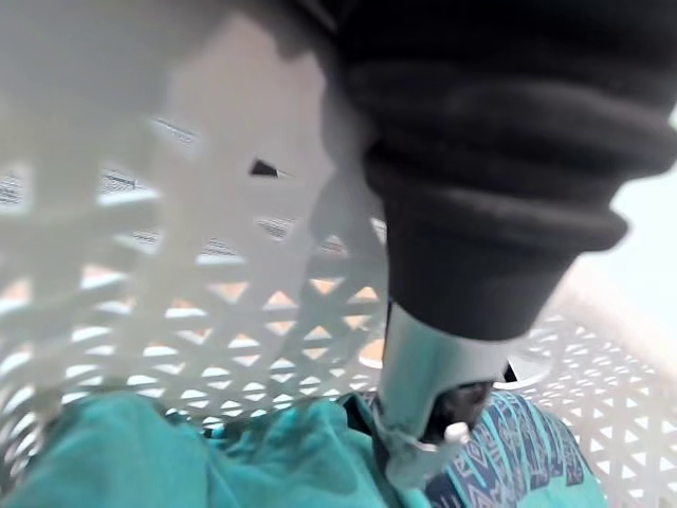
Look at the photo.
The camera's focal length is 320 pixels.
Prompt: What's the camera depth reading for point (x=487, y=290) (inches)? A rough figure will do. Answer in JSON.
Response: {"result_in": 2}

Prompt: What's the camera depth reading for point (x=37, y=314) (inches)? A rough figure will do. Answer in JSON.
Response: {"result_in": 3}

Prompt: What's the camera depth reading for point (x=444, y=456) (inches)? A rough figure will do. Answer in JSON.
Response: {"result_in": 3}

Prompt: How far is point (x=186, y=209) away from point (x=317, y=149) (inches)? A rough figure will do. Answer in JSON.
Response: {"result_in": 1}

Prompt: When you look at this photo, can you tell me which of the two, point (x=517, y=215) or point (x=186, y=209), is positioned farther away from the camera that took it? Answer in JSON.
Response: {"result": "point (x=186, y=209)"}

